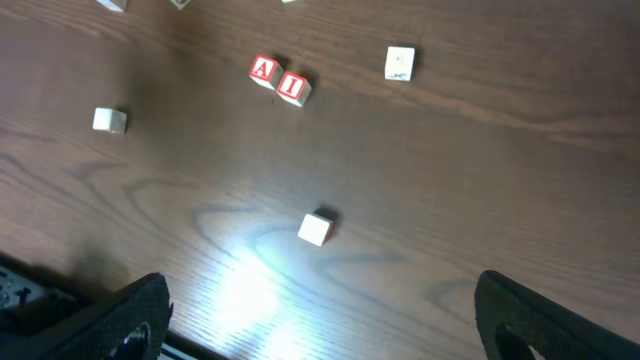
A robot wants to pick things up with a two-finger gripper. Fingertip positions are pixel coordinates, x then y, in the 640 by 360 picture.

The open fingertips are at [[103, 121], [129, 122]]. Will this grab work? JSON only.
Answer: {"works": true}

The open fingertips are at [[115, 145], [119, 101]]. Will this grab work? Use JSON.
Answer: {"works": true}

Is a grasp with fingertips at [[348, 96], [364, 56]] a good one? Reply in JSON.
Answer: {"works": false, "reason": "misses"}

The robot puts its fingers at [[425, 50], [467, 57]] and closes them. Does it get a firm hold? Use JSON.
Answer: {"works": false, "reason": "misses"}

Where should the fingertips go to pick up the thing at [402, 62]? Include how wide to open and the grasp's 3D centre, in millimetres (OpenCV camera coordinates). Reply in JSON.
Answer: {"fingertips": [[378, 66], [420, 69]], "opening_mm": 52, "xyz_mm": [101, -136, 400]}

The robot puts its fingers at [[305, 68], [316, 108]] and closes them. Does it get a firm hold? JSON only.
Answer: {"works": false, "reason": "slips"}

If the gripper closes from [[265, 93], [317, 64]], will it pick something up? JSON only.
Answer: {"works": false, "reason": "slips"}

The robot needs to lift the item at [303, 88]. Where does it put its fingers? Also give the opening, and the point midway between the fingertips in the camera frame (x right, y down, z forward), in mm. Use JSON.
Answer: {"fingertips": [[281, 111], [311, 73]], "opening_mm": 63, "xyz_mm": [-27, -113, 426]}

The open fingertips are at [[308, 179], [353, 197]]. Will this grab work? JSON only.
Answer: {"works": false, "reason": "misses"}

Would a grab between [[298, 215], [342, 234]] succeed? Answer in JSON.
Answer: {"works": true}

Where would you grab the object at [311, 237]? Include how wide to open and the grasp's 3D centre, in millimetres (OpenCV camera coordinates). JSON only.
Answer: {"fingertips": [[299, 219], [337, 236]], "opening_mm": 52, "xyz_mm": [2, 62, 406]}

